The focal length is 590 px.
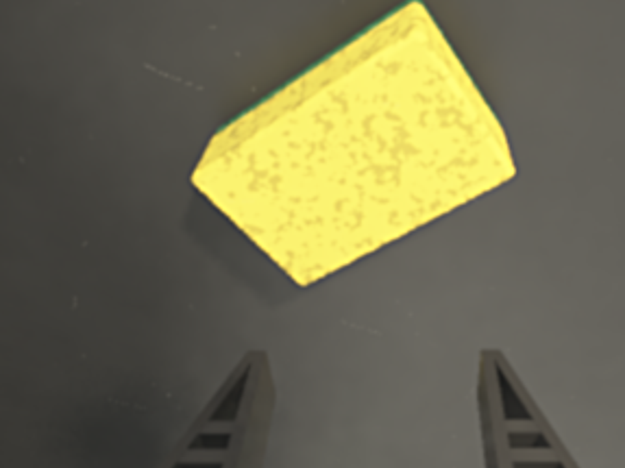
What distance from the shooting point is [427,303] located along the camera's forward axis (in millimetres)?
289

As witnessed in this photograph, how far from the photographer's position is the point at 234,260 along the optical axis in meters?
0.286

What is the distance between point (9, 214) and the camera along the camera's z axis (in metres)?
0.284

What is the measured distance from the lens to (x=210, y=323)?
31.5 cm

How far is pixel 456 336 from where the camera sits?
302mm

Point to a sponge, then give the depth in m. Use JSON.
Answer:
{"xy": [358, 146], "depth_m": 0.196}

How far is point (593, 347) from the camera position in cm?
29.6
